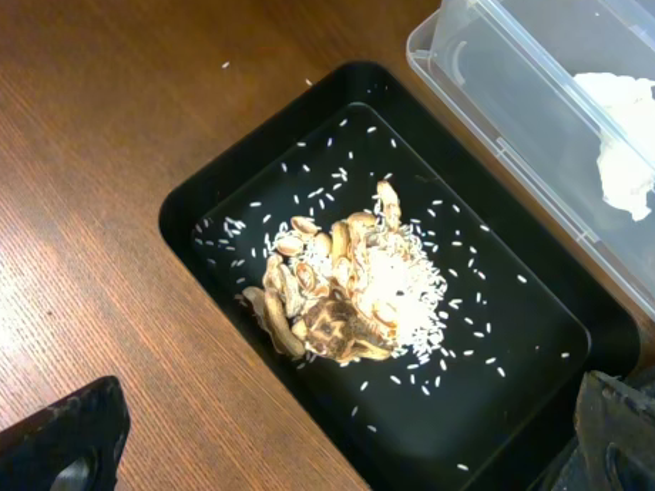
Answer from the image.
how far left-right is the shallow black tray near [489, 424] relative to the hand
The arm's lateral step to align the jaws with the shallow black tray near [489, 424] is 8.9 cm to the right.

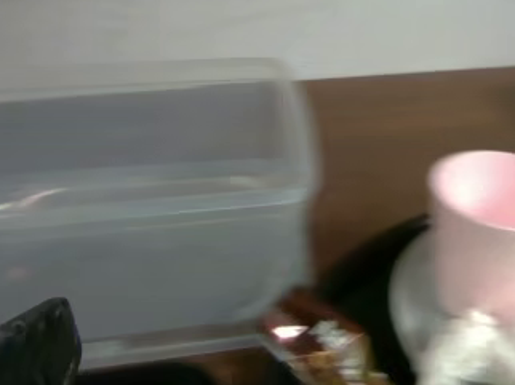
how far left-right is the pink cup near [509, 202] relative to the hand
The arm's lateral step to align the jaws with the pink cup near [509, 202] is 10.8 cm to the right.

